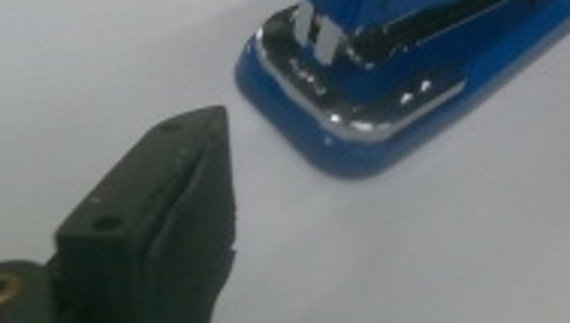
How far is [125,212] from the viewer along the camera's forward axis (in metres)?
0.074

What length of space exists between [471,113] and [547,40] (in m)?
0.048

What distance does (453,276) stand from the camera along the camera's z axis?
0.562 feet

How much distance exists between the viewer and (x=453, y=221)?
182mm

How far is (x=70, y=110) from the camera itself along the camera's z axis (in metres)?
0.189

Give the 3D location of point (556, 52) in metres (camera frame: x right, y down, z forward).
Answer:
(0.101, -0.040, 0.231)

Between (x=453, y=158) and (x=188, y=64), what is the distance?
0.086m

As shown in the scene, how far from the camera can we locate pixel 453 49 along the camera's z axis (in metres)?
0.204

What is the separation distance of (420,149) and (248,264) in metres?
0.064

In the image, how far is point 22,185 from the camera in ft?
0.569

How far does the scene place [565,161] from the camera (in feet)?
0.657

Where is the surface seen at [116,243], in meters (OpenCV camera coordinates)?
(-0.017, 0.008, 0.070)

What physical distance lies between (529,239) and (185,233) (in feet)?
0.422

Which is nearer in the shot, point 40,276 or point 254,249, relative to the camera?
point 40,276

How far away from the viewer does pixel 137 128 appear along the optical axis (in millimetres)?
188

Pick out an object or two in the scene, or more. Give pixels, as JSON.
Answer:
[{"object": "stapler", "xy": [417, 25]}]

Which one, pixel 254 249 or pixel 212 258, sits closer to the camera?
pixel 212 258
